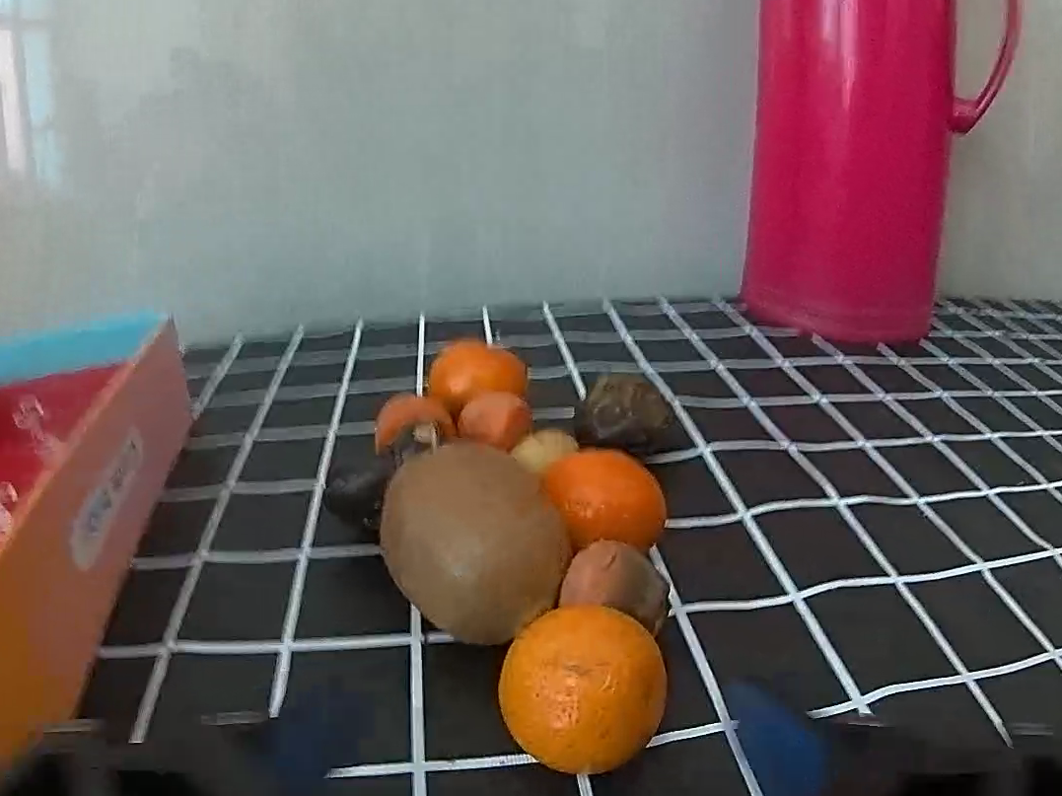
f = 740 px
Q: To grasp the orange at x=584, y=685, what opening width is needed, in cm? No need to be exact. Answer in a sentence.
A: The span of the orange at x=584, y=685 from edge to edge is 4 cm.
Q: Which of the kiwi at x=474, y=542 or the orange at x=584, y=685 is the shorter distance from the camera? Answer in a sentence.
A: Between the orange at x=584, y=685 and the kiwi at x=474, y=542, the nearer to the camera turns out to be the orange.
